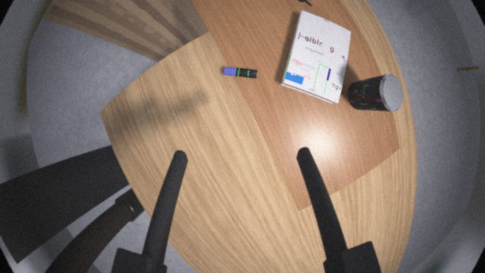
Operator: After going 500 mm forward, am I still short of the book?
1: No
2: Yes
Robot: 1
Operator: I need the distance from the fingertips to the battery.
1: 438 mm
2: 1628 mm
3: 227 mm
4: 845 mm
Robot: 3
Operator: Quick one: is the point at column 364, row 190 leftward of the tool tip?
1: Yes
2: No
Robot: 2
Operator: Suppose you drive the end effector forward by 300 mm. Would you still come up short of the can?
1: No
2: Yes
Robot: 1
Operator: Which way must you shift to be aligned with the book: left or right?
1: right
2: left
Robot: 1
Operator: What's the along-axis gap between the gripper tips and the point at column 214, row 212?
1: 100 mm
2: 46 mm
Robot: 1
